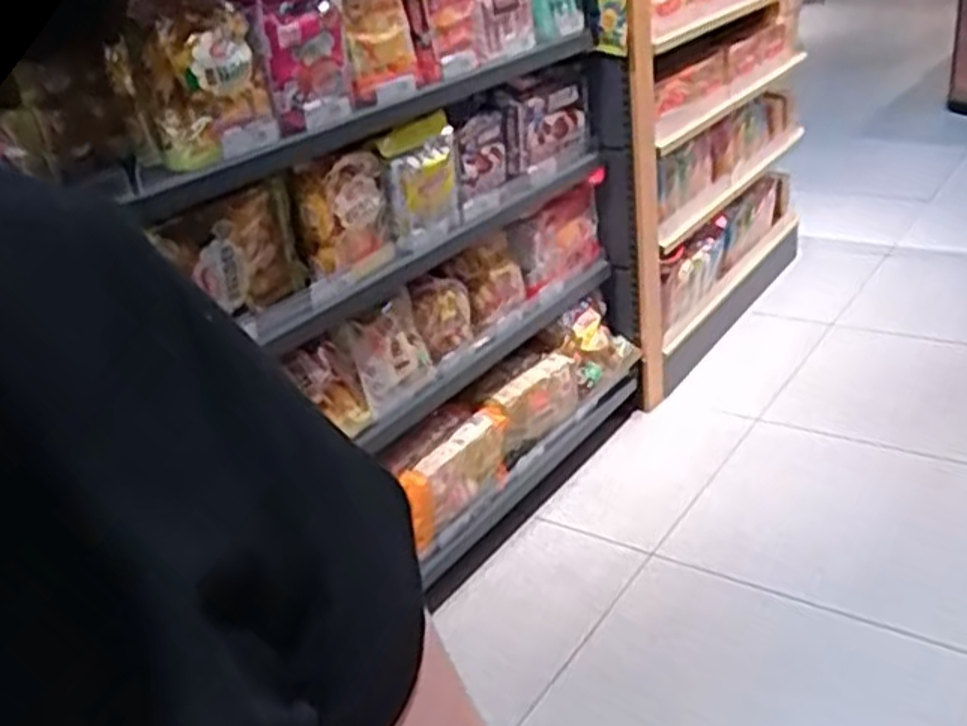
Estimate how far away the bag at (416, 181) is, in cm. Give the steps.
Endpoints: (406, 123), (430, 228)
True span ≈ 18.5 cm
Apparent span = √((430 − 406)² + (228 − 123)²) = 108 px
Focal length ≈ 940 px
Depth = focal length × true span ÷ apparent span = 940 × 18.5 ÷ 108 = 161.0 cm
